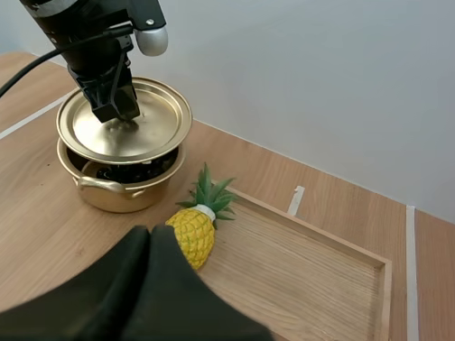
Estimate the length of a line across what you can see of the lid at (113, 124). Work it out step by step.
True size ≈ 16.7 cm
Endpoints: (60, 136), (190, 108)
Apparent size = √((190 − 60)² + (136 − 108)²) = 133 px
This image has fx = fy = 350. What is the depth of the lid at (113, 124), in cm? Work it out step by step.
Distance from the camera = focal length × true size ÷ apparent size = 350 × 16.7 ÷ 133 = 43.9 cm
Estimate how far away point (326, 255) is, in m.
0.441
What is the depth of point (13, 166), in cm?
50.2
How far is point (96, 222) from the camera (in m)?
0.447
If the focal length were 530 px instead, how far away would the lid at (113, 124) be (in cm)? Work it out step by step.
Distance from the camera = focal length × true size ÷ apparent size = 530 × 16.7 ÷ 133 = 66.5 cm
